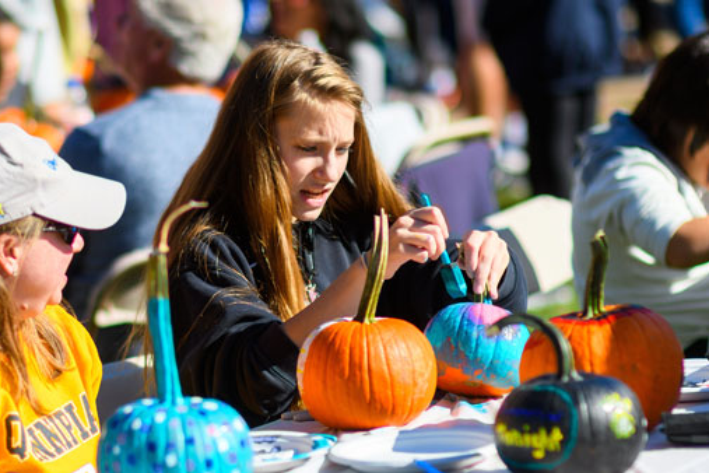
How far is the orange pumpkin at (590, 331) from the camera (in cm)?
323.5
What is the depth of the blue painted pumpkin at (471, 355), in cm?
340.0
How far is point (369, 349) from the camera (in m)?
3.29
